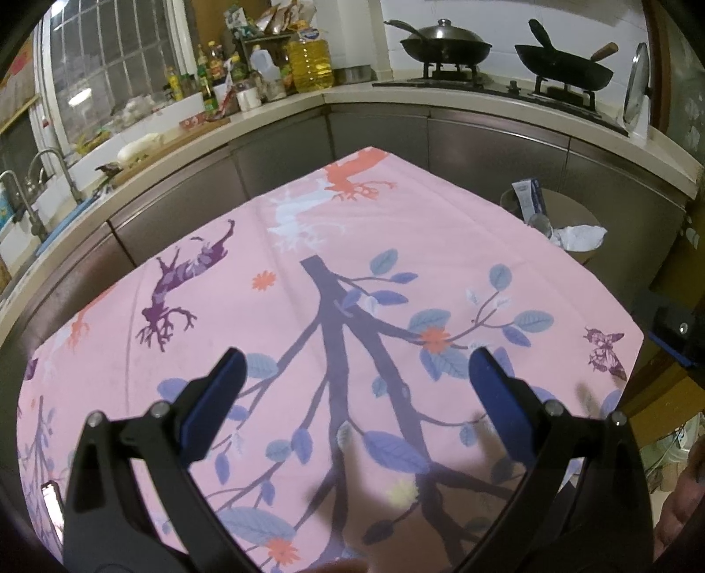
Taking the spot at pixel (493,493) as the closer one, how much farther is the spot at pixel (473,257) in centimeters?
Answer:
15.5
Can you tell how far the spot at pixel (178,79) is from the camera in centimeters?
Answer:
73.0
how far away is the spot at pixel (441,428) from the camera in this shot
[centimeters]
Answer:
18.0
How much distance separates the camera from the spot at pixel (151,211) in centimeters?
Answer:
50.5
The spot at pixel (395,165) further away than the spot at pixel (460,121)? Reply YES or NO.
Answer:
NO
